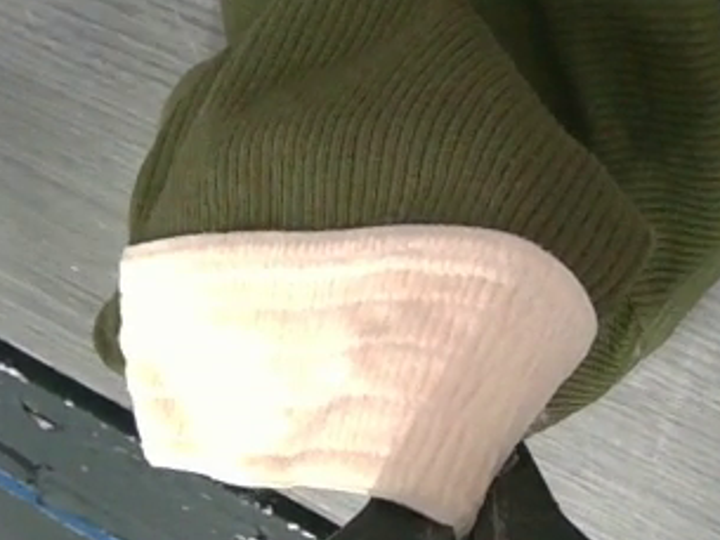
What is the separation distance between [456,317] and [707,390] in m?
0.115

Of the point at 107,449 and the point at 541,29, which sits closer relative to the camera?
the point at 541,29

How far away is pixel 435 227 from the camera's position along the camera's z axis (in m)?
0.125

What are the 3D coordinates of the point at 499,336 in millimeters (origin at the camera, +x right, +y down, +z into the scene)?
(17, 8, 119)

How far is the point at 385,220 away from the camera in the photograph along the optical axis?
0.420ft

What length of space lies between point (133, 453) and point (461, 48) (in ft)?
0.759

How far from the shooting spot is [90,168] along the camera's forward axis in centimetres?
28.3

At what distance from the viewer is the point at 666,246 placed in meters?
0.186

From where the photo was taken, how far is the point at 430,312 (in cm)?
12.1

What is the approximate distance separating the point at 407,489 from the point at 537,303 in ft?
0.090

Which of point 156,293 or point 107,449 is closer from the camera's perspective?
point 156,293

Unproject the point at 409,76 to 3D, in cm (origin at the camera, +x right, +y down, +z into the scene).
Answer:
(0.7, -2.6, 14.1)

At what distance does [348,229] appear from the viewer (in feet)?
0.424

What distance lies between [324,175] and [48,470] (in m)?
0.277

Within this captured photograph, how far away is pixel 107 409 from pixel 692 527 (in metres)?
0.193

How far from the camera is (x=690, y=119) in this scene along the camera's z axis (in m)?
0.174

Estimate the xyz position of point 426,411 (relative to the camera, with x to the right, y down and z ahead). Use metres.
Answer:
(0.008, 0.016, 0.117)

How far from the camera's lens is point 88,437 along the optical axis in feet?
1.151

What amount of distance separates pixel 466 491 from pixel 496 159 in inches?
1.74

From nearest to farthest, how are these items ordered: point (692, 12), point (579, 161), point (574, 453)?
1. point (579, 161)
2. point (692, 12)
3. point (574, 453)

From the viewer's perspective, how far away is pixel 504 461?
0.388ft

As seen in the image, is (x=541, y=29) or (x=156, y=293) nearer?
(x=156, y=293)

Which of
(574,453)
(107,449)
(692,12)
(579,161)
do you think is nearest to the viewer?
(579,161)
